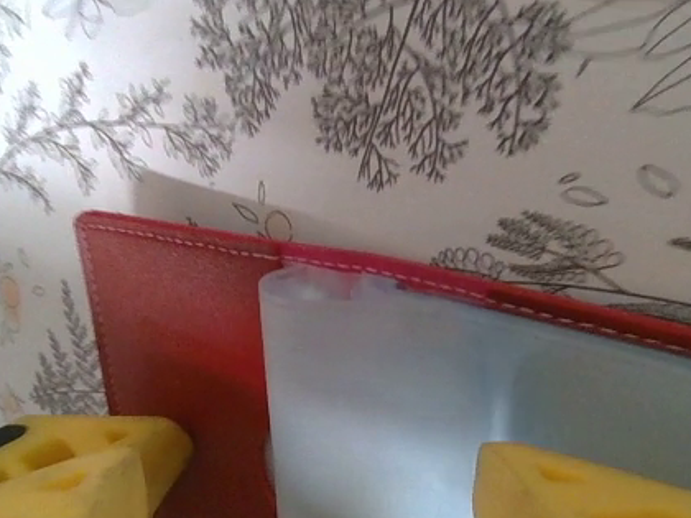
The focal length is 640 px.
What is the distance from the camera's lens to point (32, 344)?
0.682 feet

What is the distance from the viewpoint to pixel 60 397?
203 millimetres

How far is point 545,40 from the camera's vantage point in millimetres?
97

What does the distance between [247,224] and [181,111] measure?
0.103 ft

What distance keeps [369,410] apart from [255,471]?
4.2cm

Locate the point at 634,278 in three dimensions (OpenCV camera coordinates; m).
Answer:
(0.042, 0.003, 0.097)

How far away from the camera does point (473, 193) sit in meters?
0.109

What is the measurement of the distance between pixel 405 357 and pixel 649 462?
4.1 cm

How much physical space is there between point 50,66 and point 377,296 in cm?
12.0

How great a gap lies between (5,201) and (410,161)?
0.149m

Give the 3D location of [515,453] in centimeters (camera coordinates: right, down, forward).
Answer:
(2.2, 2.6, 8.7)

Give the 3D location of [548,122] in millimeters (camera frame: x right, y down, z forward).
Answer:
(31, -21, 99)

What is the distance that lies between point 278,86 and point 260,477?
90 millimetres

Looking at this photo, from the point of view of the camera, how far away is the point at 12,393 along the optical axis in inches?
8.82

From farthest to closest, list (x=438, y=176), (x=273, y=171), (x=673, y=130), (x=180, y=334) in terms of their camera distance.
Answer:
(x=180, y=334) > (x=273, y=171) > (x=438, y=176) > (x=673, y=130)

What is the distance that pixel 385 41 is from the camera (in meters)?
0.112

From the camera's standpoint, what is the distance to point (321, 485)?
13.8 centimetres

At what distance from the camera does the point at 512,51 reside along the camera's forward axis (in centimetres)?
10.0

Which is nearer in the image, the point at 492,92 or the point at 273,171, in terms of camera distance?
the point at 492,92

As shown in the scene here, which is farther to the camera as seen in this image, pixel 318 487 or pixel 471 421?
pixel 318 487

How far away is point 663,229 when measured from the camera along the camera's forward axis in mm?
94

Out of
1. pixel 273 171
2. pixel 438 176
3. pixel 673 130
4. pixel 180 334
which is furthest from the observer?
pixel 180 334
